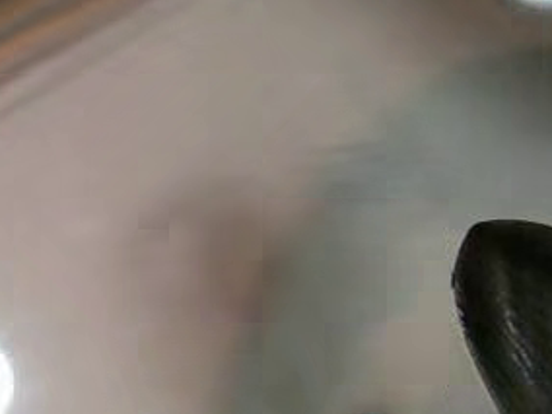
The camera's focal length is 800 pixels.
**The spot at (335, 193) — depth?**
0.844 m or so.

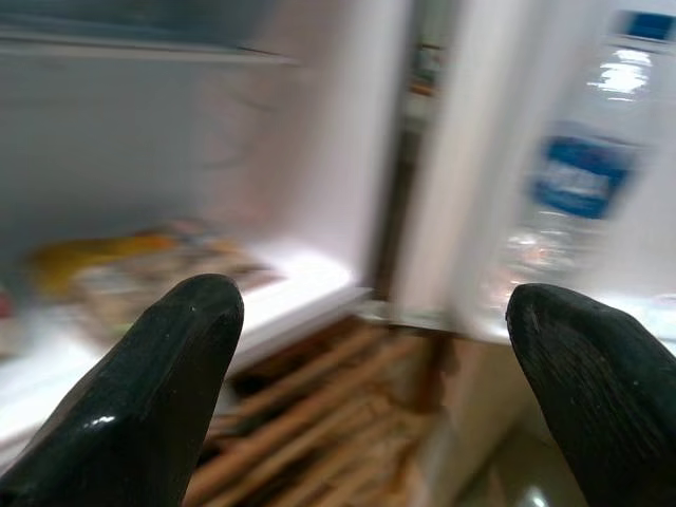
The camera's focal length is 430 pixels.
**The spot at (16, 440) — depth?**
0.230 m or so.

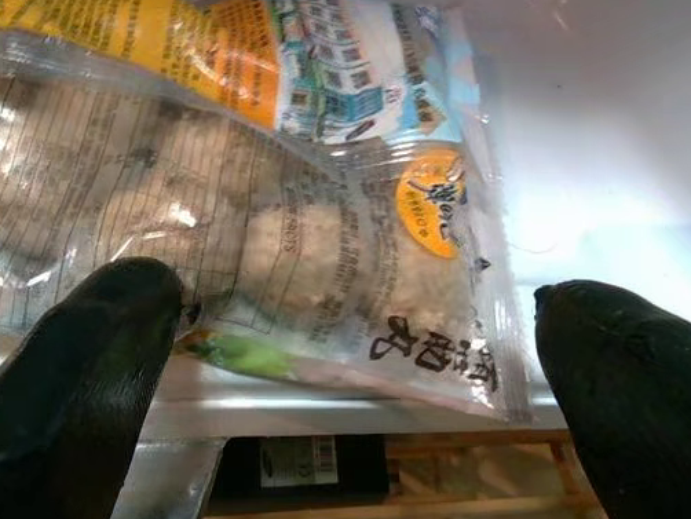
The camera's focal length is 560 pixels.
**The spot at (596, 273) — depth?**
0.162 m or so.

